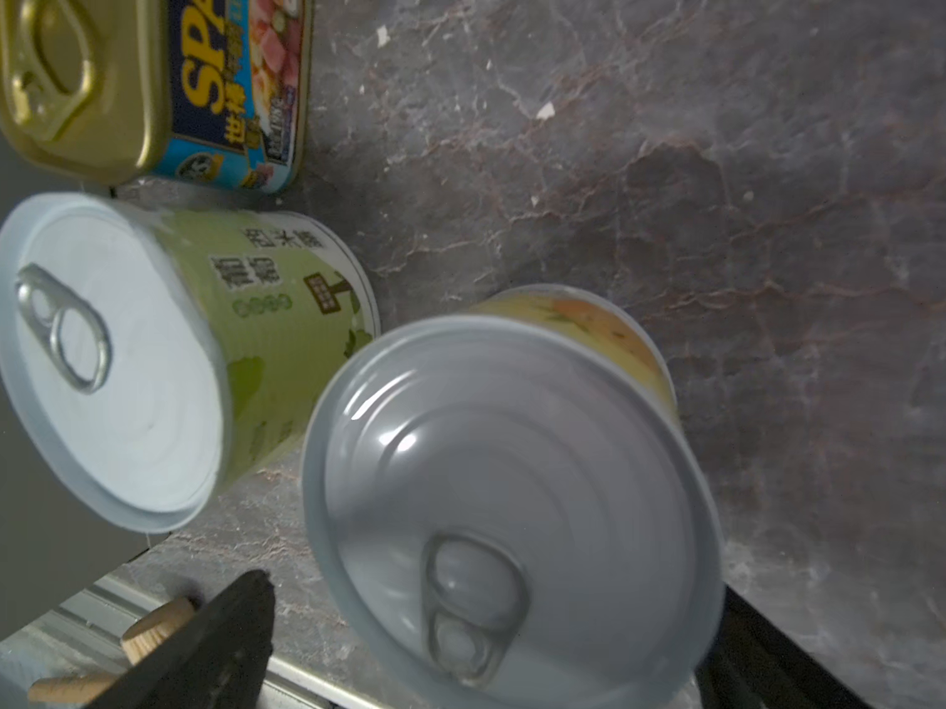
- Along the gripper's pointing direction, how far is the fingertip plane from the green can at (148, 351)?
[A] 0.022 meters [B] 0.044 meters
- [A]
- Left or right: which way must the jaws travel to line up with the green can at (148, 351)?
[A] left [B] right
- [A]
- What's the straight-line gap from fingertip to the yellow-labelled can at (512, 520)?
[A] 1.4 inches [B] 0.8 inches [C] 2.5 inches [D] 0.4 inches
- [A]
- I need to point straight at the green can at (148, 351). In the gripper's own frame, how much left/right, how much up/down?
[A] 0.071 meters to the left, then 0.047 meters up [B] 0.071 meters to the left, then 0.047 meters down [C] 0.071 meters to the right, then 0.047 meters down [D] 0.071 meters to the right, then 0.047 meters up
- [A]
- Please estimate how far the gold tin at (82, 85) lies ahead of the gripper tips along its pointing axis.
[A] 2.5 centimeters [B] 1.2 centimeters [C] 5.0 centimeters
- [C]
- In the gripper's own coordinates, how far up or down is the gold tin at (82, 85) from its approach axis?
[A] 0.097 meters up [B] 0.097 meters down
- [A]
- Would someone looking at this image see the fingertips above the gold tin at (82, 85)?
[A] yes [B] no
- [B]
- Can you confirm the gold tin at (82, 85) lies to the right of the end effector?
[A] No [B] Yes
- [A]
